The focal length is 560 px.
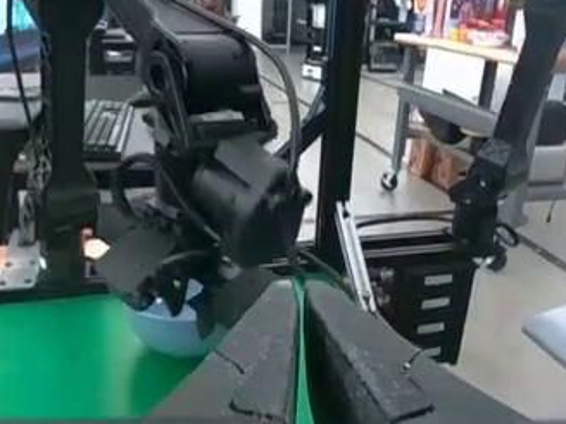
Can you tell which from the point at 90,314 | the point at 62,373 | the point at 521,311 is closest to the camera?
the point at 62,373

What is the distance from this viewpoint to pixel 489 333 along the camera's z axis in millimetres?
2250

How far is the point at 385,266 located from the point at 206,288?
0.434 metres

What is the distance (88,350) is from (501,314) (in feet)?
7.039

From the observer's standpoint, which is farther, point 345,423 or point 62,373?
point 62,373

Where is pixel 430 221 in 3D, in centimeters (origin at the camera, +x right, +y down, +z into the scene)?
(26.1, 1.7, 101.3)

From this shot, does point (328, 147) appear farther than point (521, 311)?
No

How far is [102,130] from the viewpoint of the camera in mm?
1202

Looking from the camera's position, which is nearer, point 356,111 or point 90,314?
point 90,314

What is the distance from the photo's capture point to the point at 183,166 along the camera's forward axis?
0.404 meters

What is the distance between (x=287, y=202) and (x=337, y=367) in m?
0.301

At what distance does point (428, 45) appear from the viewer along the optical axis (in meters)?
3.215

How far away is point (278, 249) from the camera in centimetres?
38.7

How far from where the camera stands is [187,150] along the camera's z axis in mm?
387

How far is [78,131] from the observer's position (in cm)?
61.7

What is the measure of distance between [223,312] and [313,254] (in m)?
0.396

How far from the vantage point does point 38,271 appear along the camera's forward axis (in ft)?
2.325

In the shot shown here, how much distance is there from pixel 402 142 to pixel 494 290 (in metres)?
1.397

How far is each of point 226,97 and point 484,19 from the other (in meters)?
3.254

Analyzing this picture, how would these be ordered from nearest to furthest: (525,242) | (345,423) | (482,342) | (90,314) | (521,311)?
(345,423), (90,314), (482,342), (521,311), (525,242)

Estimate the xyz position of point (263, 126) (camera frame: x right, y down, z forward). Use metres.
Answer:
(-0.015, -0.062, 0.409)

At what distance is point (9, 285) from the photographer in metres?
0.679

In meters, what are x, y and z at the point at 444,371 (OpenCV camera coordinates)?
(0.020, 0.020, 0.071)
